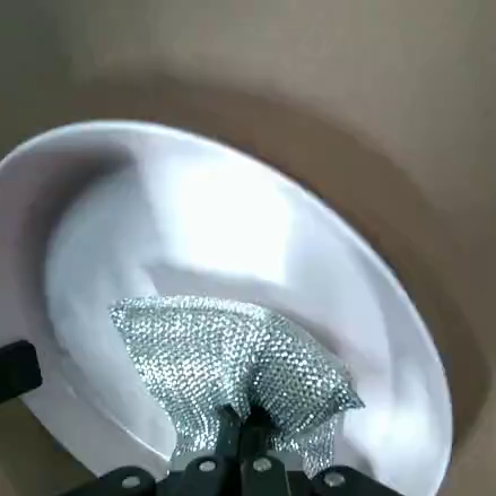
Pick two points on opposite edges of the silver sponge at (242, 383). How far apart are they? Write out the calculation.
Actual size ≈ 7.9 cm
Opposite edges: (137, 370), (359, 398)
Apparent size = sqrt((359 - 137)^2 + (398 - 370)^2) = 224 px
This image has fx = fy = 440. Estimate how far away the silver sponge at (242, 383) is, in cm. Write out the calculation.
Distance from the camera = focal length * actual size / apparent size = 440 * 7.9 / 224 = 15.5 cm
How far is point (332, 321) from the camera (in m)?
0.14
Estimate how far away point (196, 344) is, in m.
0.15
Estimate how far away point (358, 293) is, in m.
0.13
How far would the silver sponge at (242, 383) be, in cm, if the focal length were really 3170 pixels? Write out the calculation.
Distance from the camera = focal length * actual size / apparent size = 3170 * 7.9 / 224 = 111.8 cm
